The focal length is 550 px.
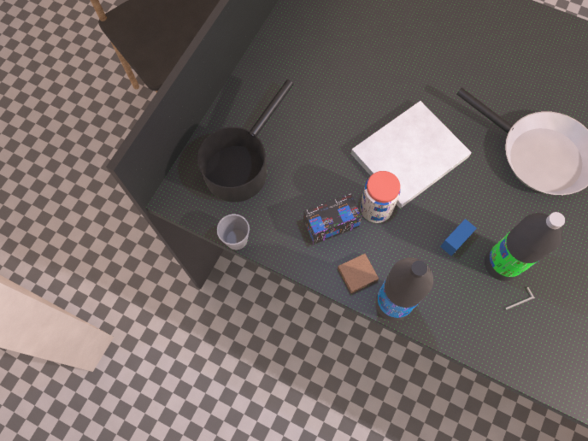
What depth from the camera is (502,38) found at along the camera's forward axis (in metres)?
1.601

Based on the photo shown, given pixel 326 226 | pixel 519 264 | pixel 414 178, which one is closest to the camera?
pixel 519 264

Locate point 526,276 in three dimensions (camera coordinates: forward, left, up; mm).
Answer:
(1354, -569, -137)

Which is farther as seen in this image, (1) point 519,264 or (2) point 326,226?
(2) point 326,226

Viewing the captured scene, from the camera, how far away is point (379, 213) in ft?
4.392

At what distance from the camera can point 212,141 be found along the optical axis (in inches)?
55.96

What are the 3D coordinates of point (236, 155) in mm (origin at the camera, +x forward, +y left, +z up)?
(1477, 154, 175)

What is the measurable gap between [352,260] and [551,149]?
62.1 cm

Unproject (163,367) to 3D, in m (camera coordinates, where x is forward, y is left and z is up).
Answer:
(2.133, 0.506, -0.569)

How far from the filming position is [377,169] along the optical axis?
1.429 m

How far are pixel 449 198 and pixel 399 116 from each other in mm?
258

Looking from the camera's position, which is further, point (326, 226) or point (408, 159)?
point (408, 159)

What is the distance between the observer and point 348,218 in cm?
133.3

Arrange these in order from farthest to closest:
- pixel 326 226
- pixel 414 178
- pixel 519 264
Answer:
pixel 414 178 > pixel 326 226 > pixel 519 264

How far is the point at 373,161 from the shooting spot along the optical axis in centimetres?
143.7

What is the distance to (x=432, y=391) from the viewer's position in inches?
82.19

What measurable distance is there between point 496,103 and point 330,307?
1039 mm

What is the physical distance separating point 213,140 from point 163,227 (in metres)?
0.335

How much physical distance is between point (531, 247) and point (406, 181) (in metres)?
0.378

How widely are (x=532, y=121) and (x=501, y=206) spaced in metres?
0.256

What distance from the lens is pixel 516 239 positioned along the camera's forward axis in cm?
116.6

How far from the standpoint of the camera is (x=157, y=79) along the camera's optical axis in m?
2.051

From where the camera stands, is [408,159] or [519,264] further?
[408,159]
